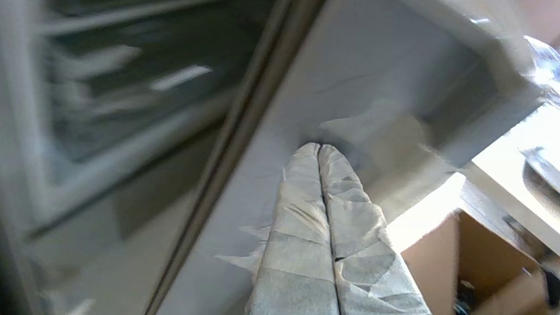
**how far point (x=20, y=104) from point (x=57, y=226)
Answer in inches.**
I get 7 in.

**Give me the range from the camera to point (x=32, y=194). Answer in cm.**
Its depth is about 34 cm.

